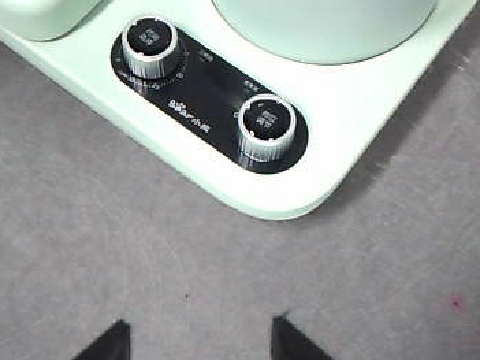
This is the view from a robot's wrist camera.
[request] Gripper-frame vertical error to the pot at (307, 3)?
[reply] up by 0.047 m
[request] Would you need to slide right to line up with the pot? Write 1 for yes and 0 for no.
[reply] 1
[request] How far must I push the gripper forward so the fingertips line up with the pot?
[reply] roughly 0.234 m
